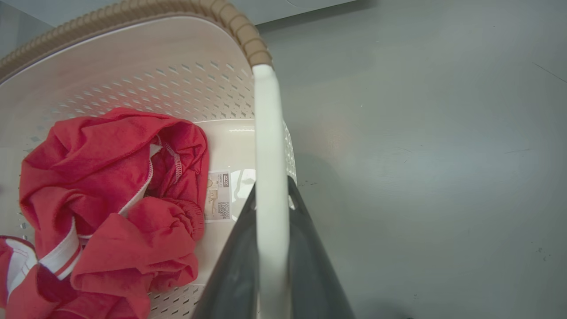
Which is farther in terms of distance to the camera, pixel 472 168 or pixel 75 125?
pixel 472 168

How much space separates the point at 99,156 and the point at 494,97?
494 millimetres

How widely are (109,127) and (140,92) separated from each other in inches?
2.00

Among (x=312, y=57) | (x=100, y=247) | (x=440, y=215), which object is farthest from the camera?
(x=312, y=57)

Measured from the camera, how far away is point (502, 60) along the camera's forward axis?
30.1cm

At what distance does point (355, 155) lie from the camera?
14.20 inches

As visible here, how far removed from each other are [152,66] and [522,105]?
465mm

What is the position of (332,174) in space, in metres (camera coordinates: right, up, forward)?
(0.083, 0.004, 0.366)

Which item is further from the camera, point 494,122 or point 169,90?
point 494,122

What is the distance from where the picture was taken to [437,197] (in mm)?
304

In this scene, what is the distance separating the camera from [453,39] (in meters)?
0.325

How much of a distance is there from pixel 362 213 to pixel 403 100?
19.5 cm

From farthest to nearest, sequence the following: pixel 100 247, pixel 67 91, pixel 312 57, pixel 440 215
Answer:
1. pixel 312 57
2. pixel 440 215
3. pixel 67 91
4. pixel 100 247

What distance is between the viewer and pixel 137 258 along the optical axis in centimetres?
16.8

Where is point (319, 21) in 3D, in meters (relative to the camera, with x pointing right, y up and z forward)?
(0.068, 0.294, 0.405)

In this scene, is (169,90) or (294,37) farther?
(294,37)

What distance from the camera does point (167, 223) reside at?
0.672ft

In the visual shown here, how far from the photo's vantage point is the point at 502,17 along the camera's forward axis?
30.2 centimetres

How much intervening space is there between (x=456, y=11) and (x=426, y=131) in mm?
199

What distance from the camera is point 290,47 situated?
0.412 metres

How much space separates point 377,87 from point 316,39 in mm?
150

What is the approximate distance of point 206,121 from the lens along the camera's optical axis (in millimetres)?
264

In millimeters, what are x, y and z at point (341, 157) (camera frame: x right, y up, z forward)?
(98, 33, 367)
